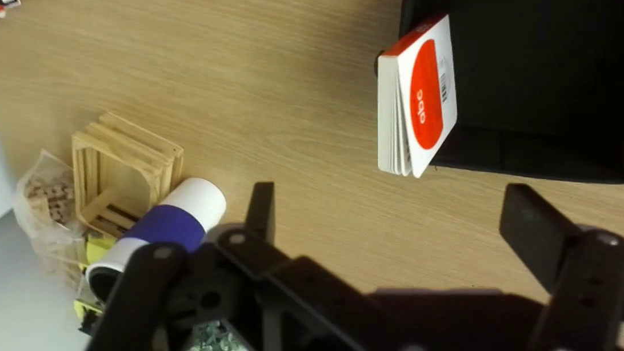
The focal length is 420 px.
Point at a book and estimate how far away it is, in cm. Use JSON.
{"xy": [416, 72], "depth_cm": 28.3}
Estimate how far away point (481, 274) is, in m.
0.47
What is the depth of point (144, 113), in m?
0.49
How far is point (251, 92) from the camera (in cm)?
42.9
